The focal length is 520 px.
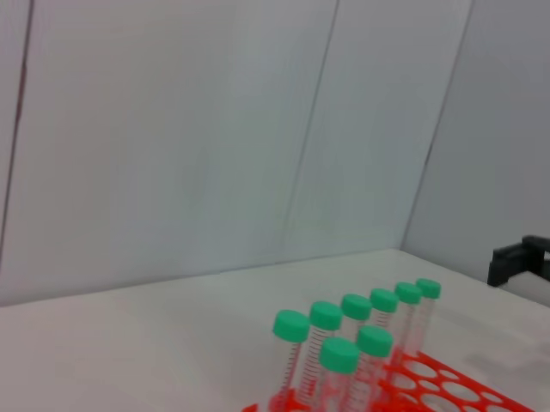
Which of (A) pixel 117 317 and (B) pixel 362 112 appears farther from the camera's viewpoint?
(B) pixel 362 112

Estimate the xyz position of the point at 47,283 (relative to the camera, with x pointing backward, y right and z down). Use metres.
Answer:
(-0.515, -0.216, 0.074)

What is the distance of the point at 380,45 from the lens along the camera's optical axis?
2.445 feet

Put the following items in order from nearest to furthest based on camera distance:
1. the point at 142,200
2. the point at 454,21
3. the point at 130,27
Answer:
the point at 130,27 → the point at 142,200 → the point at 454,21

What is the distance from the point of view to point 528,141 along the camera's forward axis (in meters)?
0.857

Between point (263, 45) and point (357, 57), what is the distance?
0.175 m

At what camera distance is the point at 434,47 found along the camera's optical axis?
845mm

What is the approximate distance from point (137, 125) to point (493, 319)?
56.1 cm

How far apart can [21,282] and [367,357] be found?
34.2 cm

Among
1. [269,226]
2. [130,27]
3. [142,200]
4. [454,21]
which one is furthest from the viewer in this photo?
[454,21]

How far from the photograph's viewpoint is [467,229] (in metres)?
0.932

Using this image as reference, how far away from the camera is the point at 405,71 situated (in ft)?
2.652

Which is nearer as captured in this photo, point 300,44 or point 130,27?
point 130,27

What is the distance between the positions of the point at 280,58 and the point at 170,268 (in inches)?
11.05

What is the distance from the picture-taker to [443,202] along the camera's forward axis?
95.3 cm

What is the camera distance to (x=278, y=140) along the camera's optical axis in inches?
26.23

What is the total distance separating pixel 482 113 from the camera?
2.946 feet

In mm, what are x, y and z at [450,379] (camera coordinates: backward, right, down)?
(-417, 143, 136)

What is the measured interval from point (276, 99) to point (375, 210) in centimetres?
34.2

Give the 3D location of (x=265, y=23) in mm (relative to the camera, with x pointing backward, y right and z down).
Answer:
(-591, -4, -208)

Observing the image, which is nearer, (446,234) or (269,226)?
(269,226)

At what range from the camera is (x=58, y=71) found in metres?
0.455

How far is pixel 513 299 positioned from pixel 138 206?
0.646m
